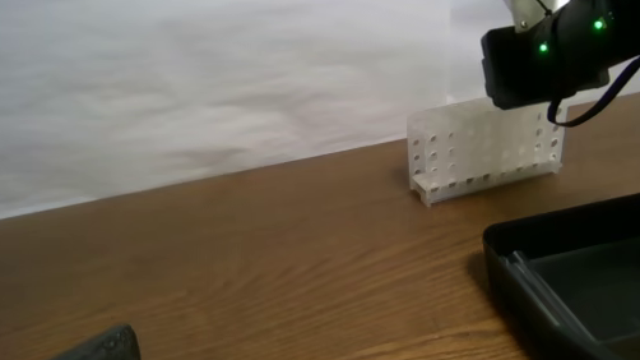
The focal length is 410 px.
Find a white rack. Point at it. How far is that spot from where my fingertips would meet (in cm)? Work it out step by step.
Where the fingertips would meet: pixel (337, 352), depth ≈ 9.6 cm
White rack: pixel (482, 147), depth ≈ 46.2 cm
Forward = object depth - fingertip depth = 46.2 - 9.6 = 36.6 cm
Right of the fingertips ≈ 16.3 cm
Down from the fingertips ≈ -9.3 cm
Total distance = sqrt(forward^2 + right^2 + down^2) = sqrt(36.6^2 + 16.3^2 + (-9.3)^2) = 41.1 cm
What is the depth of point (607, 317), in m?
0.308
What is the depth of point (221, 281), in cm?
41.1
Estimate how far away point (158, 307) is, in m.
0.389
